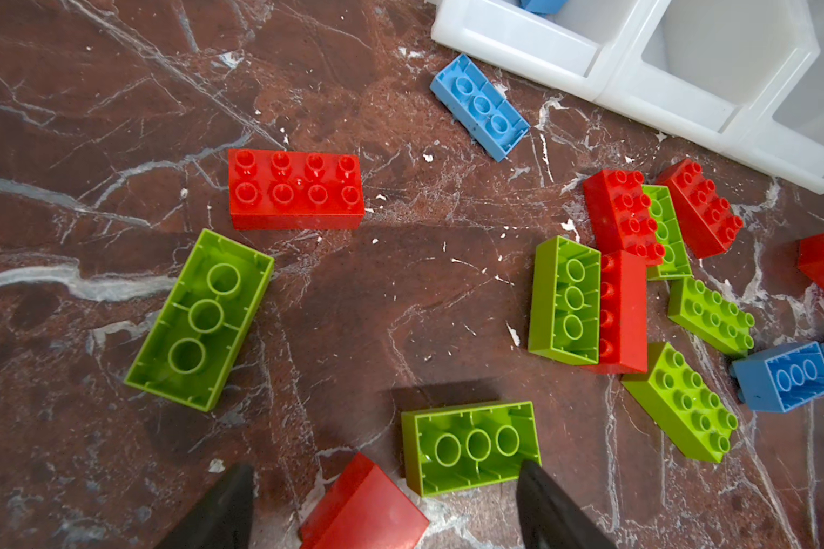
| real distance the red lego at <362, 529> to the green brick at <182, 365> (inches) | 3.6 |
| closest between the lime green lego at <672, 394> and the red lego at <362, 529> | red lego |
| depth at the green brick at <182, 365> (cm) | 14.4 |
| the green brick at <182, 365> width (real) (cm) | 3.3 |
